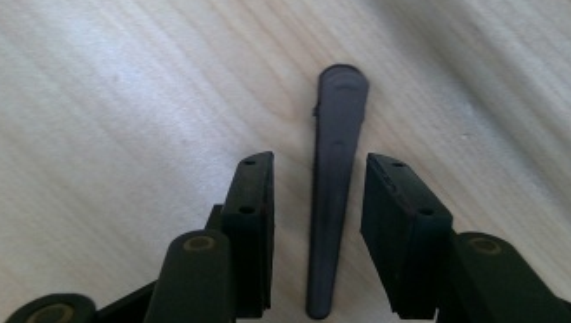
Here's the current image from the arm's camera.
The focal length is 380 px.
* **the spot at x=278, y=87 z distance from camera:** 11.0 cm
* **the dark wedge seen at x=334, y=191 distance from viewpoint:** 10.6 cm
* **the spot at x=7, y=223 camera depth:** 12.3 cm
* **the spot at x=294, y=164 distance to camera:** 11.4 cm
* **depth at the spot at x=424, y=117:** 10.9 cm
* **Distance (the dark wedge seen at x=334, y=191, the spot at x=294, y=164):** 1.6 cm
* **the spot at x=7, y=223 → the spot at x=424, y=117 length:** 13.6 cm
